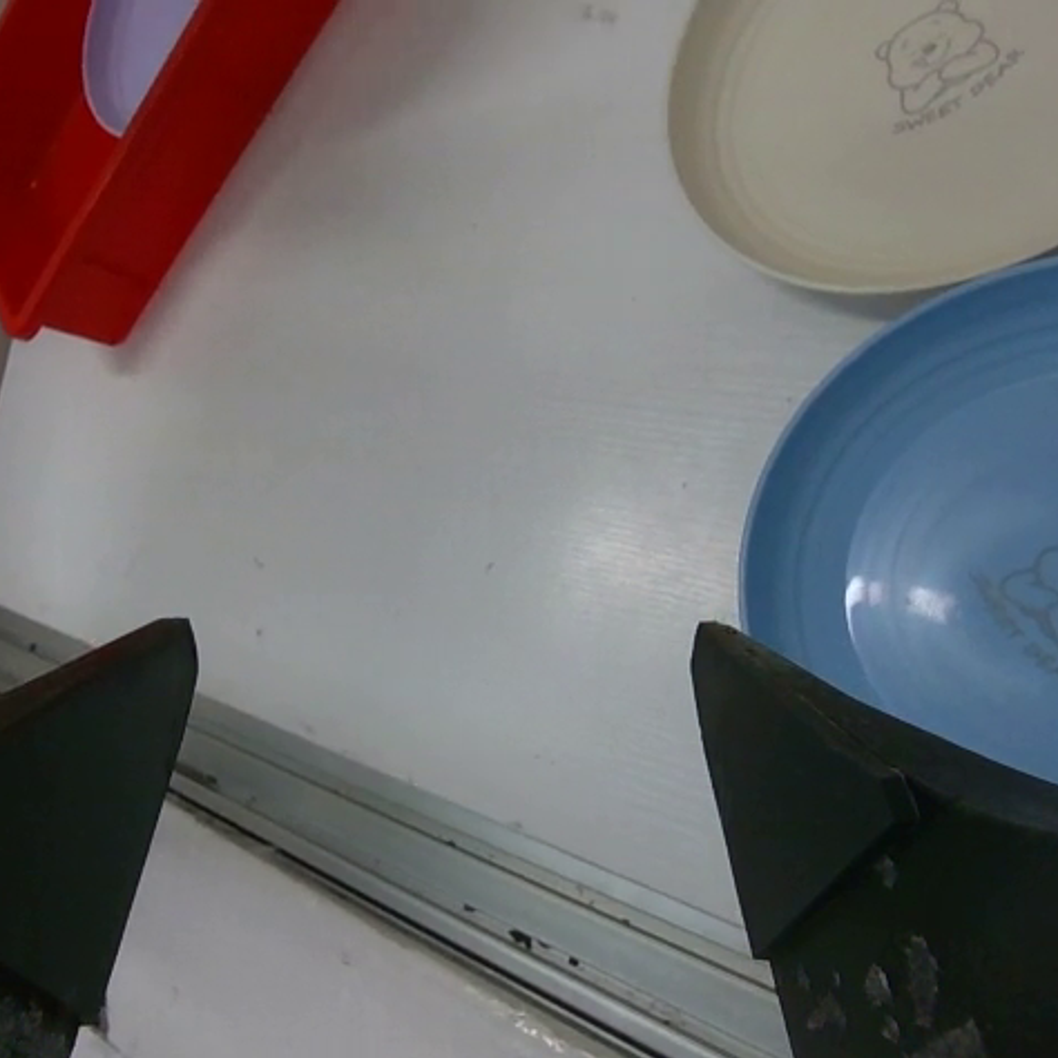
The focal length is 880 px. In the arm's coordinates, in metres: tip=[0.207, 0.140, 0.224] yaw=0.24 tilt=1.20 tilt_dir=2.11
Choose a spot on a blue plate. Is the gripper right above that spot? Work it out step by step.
Blue plate: pixel (956, 545)
Spot straight below the gripper: (820, 691)
Gap right in the picture ≈ 0.049 m
Gap up in the picture ≈ 0.047 m
Picture right, in the arm's axes = (cos(yaw), sin(yaw)) = (cos(0.24), sin(0.24)) = (0.971, 0.238)
Picture up, in the arm's axes = (-sin(yaw), cos(yaw)) = (-0.238, 0.971)
Move = gap right × picture right + gap up × picture up = 0.049 × (0.971, 0.238) + 0.047 × (-0.238, 0.971) = (0.036, 0.057) m
Goal = tip + move = (0.207, 0.140) + (0.036, 0.057) = (0.243, 0.197) m
Distance to move = √(0.036² + 0.057²) = 0.067 m
Lined up (within 0.02 m)? 0.067 ≥ 0.02, so no
